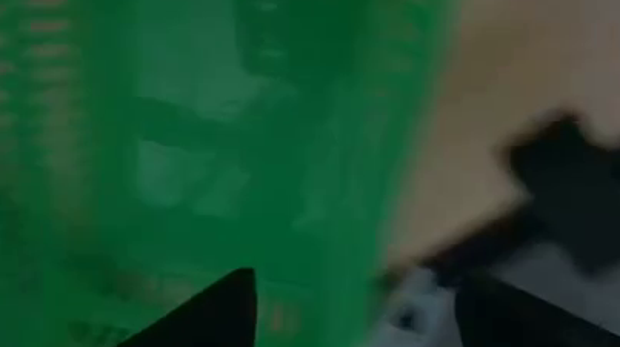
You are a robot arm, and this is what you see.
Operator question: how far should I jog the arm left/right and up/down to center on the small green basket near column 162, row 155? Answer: 6.7 cm to the left and 1.1 cm up.
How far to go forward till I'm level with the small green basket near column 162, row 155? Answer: About 8.0 cm.
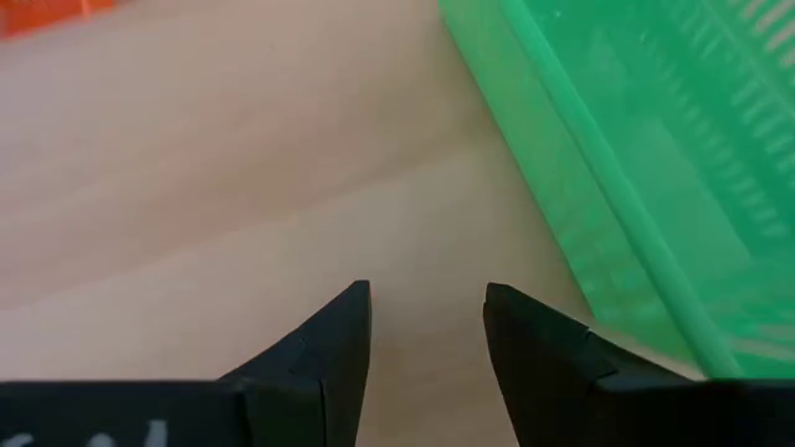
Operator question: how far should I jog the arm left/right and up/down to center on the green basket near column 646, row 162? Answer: 7.4 cm to the right and 2.9 cm up.
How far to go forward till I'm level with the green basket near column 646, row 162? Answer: About 3.8 cm.
